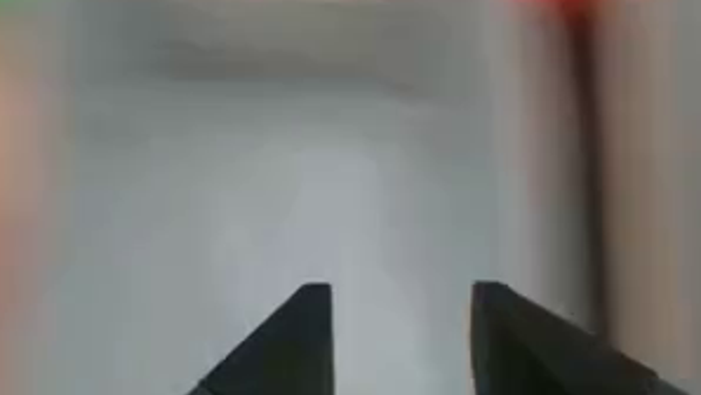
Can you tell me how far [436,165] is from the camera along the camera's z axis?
0.303m

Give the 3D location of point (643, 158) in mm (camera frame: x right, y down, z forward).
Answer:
(119, -16, 311)

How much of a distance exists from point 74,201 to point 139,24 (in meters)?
0.079

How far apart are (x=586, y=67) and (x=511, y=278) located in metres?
0.099

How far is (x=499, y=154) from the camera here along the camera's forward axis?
30.7 centimetres

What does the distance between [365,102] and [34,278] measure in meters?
0.143

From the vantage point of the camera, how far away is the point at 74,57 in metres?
0.305

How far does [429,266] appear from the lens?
291 mm

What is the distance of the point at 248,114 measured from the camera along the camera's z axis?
11.92 inches

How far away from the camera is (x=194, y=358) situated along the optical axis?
27.1cm

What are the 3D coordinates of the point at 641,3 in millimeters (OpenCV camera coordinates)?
(127, -85, 336)

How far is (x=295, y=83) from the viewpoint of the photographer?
0.309 m

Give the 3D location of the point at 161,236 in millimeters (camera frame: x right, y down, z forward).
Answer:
(-71, 15, 284)

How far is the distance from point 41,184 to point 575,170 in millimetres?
209

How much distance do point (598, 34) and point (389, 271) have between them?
0.458 ft

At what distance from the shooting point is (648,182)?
0.308 metres

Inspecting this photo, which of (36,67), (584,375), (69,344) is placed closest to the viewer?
(584,375)

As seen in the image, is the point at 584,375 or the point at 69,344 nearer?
the point at 584,375

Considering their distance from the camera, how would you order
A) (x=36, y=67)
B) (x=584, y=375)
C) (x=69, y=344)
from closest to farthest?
(x=584, y=375), (x=69, y=344), (x=36, y=67)

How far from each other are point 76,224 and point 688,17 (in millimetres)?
272

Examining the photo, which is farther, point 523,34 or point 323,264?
point 523,34

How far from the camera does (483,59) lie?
1.047ft

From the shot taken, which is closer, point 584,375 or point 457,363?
point 584,375
